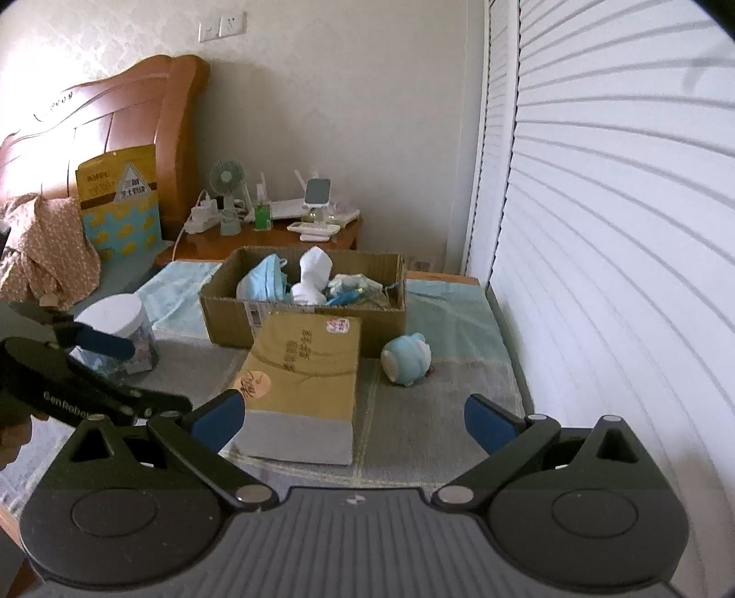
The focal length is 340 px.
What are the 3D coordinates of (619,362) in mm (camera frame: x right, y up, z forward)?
(178, -31, 178)

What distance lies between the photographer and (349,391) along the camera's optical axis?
0.815 feet

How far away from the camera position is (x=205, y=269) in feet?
1.86

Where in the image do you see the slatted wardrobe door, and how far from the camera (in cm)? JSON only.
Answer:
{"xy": [619, 229], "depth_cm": 18.3}

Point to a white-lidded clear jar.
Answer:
[122,331]

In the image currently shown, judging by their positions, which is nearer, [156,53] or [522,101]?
[522,101]

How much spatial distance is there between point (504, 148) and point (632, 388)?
0.44m

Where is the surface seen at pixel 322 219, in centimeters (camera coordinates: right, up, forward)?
(-8.7, 25.8, 89.2)

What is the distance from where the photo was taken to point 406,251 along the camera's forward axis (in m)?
1.10

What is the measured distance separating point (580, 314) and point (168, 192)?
103.6cm

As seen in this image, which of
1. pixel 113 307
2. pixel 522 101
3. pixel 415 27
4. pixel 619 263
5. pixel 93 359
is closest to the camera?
pixel 619 263

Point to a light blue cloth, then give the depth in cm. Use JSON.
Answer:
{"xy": [264, 278], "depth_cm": 39.3}

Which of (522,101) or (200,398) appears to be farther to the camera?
(522,101)

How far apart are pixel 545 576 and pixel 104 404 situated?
0.19 m

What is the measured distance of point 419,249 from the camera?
108.5 centimetres

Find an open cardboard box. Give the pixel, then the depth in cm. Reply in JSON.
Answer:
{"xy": [229, 317], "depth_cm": 35.6}

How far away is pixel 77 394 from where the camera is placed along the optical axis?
0.411 ft

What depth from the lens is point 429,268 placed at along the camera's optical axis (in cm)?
111.4

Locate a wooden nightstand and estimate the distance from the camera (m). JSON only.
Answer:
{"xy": [275, 234], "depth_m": 0.874}

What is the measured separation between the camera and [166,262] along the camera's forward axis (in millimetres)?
760

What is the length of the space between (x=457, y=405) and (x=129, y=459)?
0.29 meters

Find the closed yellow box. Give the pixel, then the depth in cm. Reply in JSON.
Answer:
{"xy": [302, 363], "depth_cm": 27.1}

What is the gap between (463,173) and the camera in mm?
914
